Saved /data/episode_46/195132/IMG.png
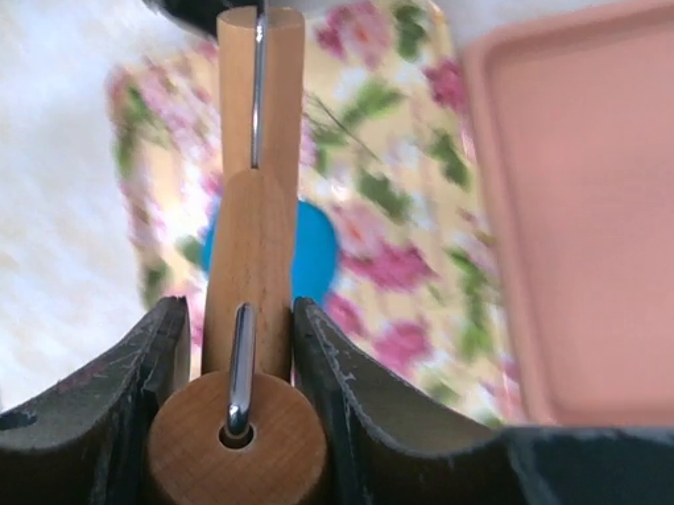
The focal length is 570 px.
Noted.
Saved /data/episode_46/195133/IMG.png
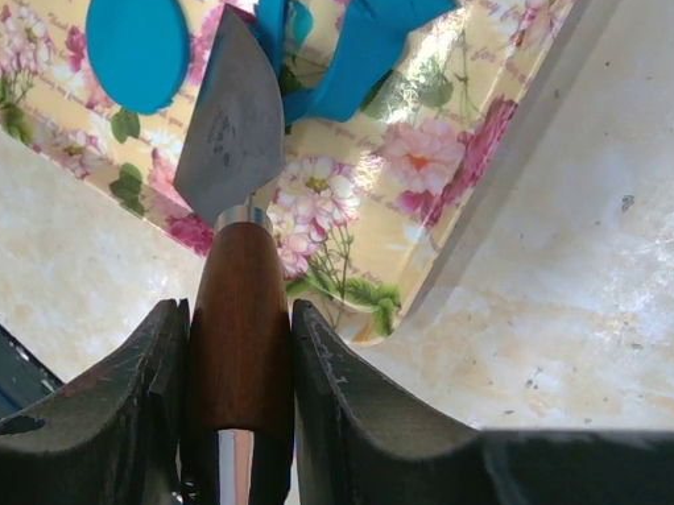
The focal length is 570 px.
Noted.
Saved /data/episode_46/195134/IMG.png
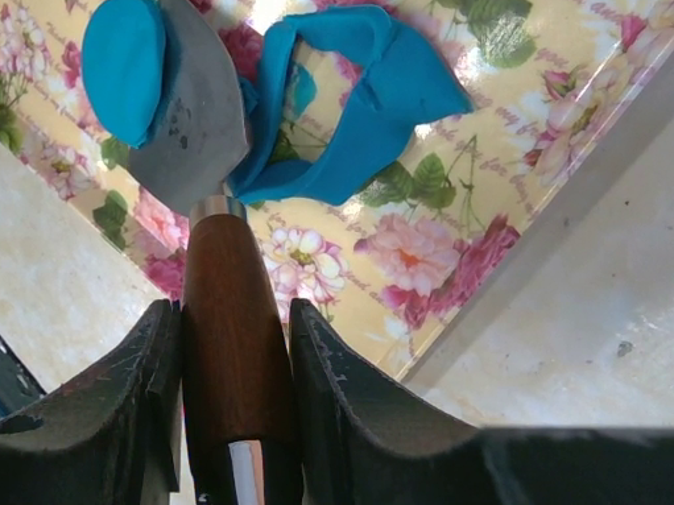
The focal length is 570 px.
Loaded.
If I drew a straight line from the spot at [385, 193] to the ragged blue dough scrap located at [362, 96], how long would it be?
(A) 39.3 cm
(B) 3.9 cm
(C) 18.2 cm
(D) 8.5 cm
(B)

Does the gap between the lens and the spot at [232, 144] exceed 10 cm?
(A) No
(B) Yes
(B)

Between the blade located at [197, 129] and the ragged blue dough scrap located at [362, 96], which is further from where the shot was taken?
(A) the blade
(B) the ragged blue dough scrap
(A)

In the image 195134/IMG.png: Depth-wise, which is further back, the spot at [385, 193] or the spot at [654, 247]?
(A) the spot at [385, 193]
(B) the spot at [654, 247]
(A)

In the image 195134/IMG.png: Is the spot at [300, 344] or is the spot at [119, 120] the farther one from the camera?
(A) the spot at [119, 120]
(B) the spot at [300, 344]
(A)

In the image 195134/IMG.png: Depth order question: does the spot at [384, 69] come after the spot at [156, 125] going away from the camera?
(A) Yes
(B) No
(B)

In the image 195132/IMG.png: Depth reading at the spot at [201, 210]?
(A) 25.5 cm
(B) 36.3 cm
(B)

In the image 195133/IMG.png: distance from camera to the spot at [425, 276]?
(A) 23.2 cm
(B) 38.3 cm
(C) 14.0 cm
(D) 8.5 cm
(A)

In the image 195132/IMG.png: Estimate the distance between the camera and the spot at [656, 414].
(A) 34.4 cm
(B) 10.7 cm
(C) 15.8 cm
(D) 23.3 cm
(A)

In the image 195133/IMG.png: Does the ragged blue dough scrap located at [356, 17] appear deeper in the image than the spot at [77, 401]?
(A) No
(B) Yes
(B)

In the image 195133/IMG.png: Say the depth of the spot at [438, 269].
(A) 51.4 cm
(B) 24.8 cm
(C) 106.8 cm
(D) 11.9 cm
(B)

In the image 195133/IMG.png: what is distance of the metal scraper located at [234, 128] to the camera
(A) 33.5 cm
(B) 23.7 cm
(B)

